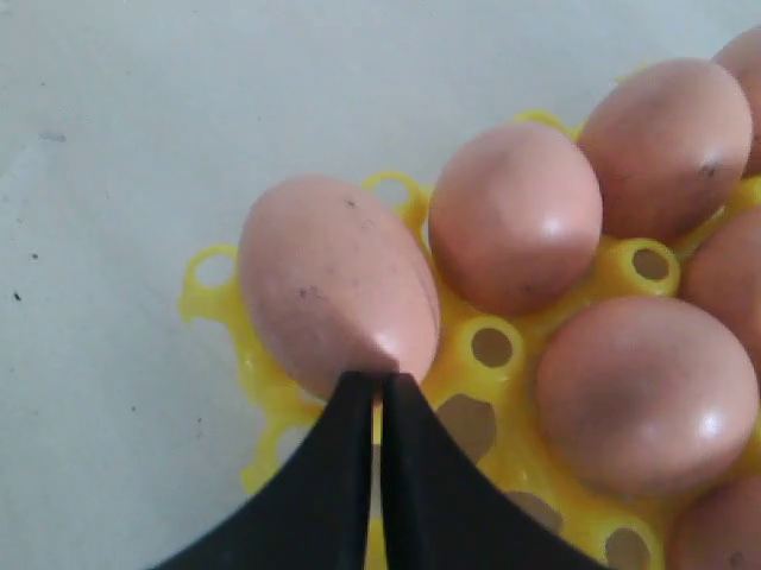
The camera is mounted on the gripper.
the corner egg z distance from camera (inches) = 5
the tray camera depth (inches) = 6
